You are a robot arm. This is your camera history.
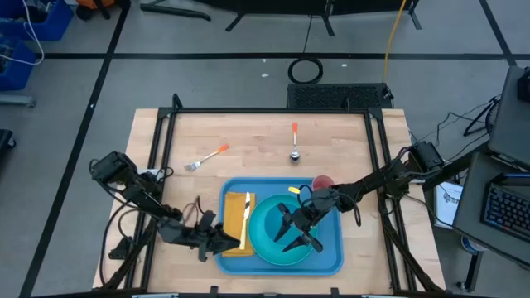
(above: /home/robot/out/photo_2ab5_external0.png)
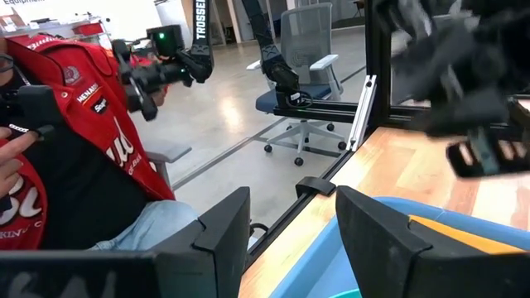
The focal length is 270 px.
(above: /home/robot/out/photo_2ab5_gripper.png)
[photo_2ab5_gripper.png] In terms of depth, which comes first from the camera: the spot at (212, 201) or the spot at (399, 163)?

The spot at (399, 163).

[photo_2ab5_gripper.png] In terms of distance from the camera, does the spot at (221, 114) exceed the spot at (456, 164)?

Yes.

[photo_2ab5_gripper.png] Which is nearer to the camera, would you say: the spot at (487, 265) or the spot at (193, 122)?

The spot at (487, 265).

